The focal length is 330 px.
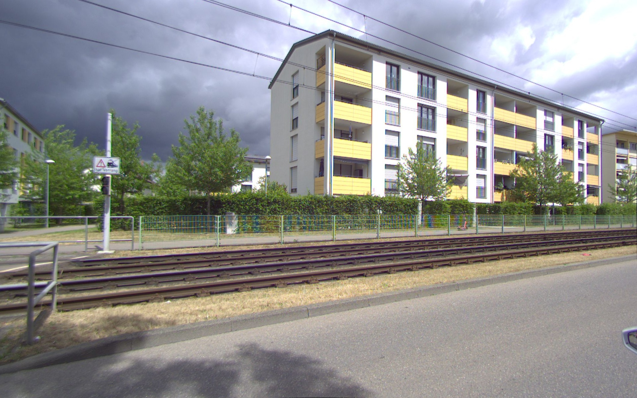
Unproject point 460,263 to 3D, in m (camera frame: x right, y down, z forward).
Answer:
(3.79, 1.61, 8.86)

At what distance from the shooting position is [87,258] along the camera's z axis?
29.7 ft

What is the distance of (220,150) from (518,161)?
3091 centimetres

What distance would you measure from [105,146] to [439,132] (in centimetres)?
2584

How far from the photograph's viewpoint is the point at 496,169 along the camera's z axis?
113 feet

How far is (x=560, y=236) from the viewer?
57.1 feet

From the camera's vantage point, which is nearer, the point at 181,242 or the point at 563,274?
the point at 563,274

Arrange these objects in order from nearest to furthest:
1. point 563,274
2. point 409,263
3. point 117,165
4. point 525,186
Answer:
point 563,274 → point 409,263 → point 117,165 → point 525,186

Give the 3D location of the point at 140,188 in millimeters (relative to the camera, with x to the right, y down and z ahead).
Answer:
(-10475, -701, 19004)

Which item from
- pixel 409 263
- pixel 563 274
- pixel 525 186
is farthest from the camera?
pixel 525 186

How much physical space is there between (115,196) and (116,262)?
10.4m

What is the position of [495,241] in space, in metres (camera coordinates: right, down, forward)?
(8.02, 1.77, 15.00)

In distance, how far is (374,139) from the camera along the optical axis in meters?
26.1

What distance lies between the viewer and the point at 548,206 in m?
34.1

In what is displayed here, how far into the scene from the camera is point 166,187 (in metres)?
33.9

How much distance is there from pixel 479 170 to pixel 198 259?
31.0 m

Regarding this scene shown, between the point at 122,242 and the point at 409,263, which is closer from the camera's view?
the point at 409,263

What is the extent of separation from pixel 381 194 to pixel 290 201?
6838 millimetres

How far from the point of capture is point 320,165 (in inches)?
982

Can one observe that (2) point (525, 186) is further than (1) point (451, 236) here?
Yes

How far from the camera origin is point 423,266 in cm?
872

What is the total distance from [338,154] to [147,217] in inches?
542

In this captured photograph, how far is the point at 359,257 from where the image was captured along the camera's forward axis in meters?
9.75
